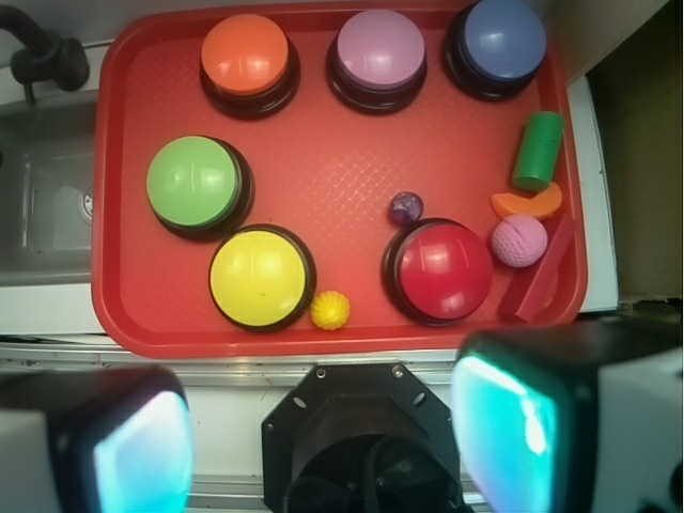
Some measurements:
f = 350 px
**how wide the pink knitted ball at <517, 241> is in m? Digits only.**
0.041

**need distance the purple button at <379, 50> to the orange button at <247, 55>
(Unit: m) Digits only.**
0.107

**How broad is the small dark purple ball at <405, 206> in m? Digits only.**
0.030

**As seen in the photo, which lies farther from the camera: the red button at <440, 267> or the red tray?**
red tray

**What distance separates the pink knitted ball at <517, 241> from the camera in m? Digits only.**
0.271

